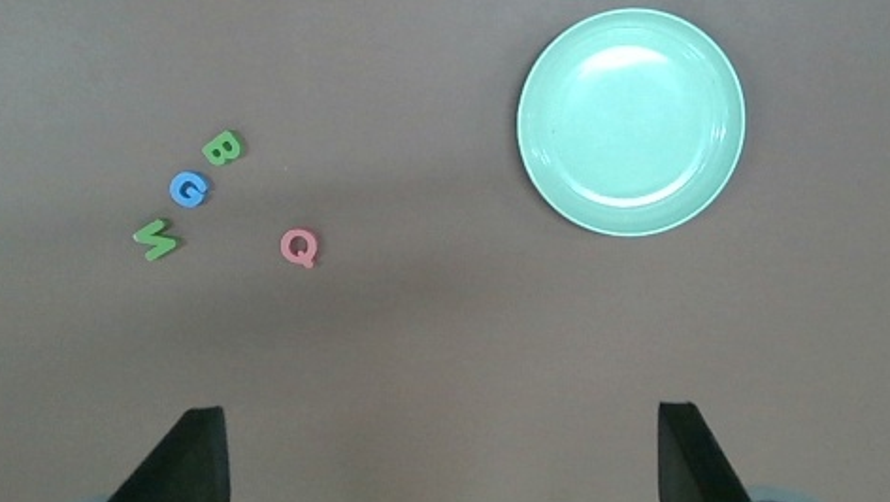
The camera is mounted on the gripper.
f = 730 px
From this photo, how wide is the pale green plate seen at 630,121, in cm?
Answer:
about 19.8 centimeters
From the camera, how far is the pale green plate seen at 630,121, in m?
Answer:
about 0.655 meters
